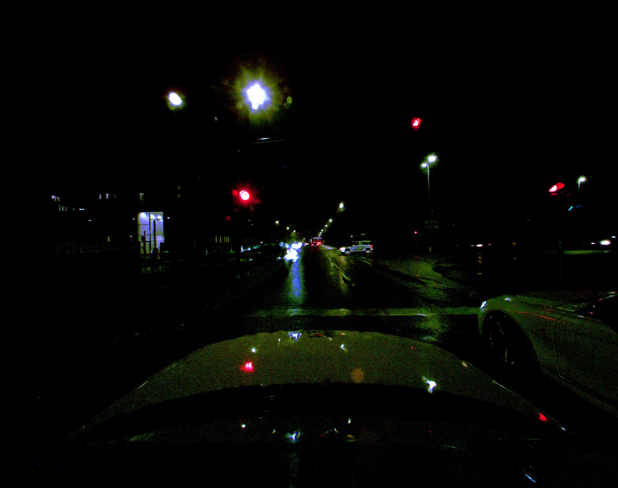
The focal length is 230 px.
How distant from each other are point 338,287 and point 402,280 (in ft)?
9.55

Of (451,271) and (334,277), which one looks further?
(451,271)

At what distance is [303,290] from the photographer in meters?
7.74

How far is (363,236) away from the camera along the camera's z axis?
151 feet

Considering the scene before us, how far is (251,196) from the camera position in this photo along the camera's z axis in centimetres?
876

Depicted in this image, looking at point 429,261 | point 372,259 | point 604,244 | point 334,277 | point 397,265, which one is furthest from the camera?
point 604,244

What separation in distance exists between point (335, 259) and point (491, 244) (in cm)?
1997

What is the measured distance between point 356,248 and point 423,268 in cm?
1435

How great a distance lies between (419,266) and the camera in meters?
13.7

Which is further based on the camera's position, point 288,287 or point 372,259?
point 372,259

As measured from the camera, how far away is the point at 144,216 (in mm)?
27861

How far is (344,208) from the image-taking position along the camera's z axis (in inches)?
2227

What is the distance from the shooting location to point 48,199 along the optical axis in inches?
114

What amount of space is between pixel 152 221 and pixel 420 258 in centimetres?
3029

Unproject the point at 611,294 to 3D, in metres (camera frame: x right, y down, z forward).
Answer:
(2.45, 0.42, 1.90)

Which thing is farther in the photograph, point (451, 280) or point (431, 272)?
point (431, 272)

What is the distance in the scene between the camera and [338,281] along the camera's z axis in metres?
9.30

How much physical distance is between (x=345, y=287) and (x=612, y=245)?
35.5 m

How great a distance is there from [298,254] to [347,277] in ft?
106

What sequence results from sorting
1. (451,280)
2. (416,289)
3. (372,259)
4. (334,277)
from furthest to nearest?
(372,259), (334,277), (451,280), (416,289)

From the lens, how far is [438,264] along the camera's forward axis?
1478cm

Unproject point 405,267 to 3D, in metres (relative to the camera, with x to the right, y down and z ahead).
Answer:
(5.34, 1.43, 13.37)

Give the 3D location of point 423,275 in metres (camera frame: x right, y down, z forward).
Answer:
(4.86, 1.43, 10.17)
